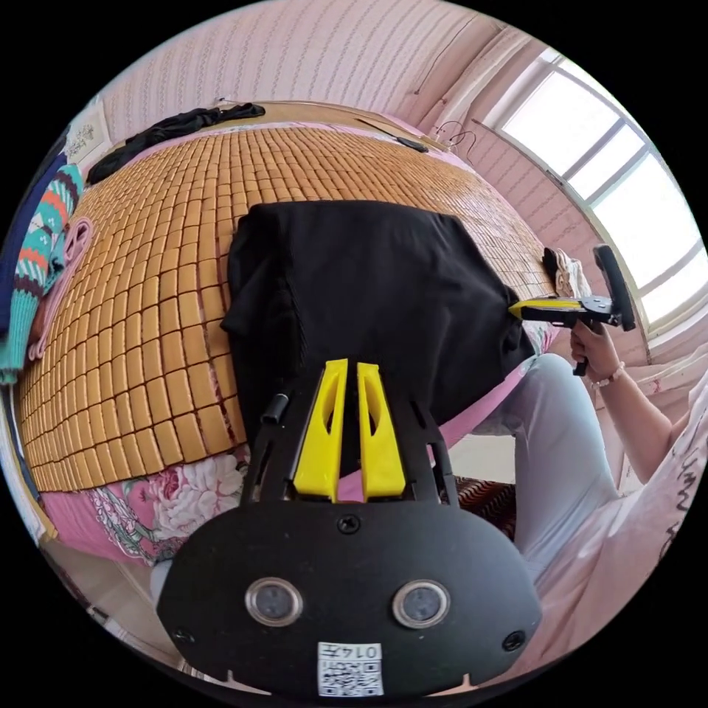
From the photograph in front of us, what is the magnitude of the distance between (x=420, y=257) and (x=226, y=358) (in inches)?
11.56

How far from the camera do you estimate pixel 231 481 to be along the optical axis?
158 mm

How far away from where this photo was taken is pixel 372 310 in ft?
0.773

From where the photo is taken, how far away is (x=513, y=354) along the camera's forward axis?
0.332m

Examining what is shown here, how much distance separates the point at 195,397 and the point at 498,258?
71.6 cm

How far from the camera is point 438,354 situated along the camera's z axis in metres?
0.261

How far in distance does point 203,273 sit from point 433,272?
0.320 meters

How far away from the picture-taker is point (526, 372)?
1.321 ft

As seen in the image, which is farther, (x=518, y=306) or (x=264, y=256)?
(x=518, y=306)

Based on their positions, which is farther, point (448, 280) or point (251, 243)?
point (448, 280)

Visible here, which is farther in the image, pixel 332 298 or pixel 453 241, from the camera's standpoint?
pixel 453 241

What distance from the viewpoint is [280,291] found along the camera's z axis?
0.630 ft

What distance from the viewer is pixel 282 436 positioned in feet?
0.246

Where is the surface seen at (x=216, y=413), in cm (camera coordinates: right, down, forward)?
(-13.6, 5.1, 17.1)

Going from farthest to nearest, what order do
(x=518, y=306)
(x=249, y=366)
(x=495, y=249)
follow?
(x=495, y=249) → (x=518, y=306) → (x=249, y=366)

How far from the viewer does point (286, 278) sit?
19.8 centimetres

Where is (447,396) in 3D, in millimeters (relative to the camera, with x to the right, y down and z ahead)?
(120, 47, 256)

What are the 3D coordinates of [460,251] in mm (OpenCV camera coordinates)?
(198, -208, 335)

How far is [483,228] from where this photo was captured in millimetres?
512

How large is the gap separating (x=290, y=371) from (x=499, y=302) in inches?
14.77

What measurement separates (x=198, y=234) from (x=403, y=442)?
1.198 feet

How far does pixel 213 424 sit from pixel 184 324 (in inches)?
4.59

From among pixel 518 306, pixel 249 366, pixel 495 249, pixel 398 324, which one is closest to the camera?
pixel 249 366
